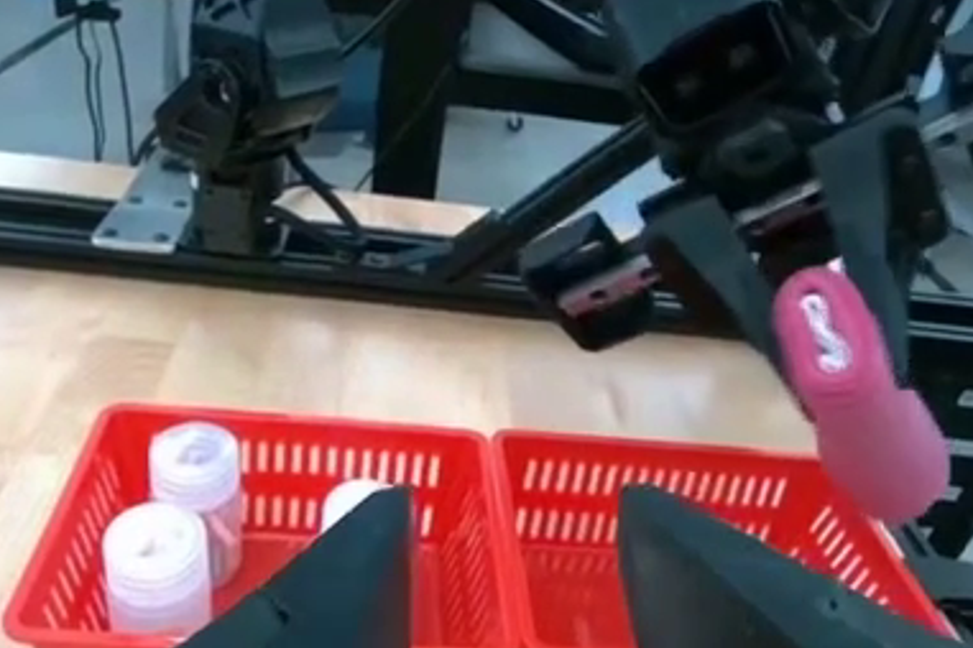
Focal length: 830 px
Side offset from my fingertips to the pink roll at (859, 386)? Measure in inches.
4 inches right
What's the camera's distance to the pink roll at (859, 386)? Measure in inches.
approximately 8 inches
